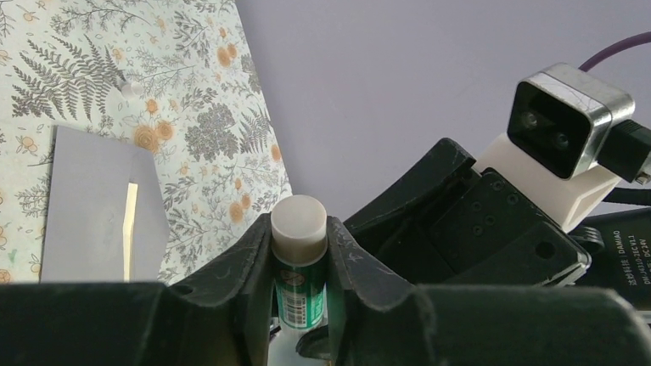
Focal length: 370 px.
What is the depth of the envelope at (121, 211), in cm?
48.0
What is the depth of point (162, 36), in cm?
57.4
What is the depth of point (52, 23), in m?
0.416
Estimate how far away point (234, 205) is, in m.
0.672
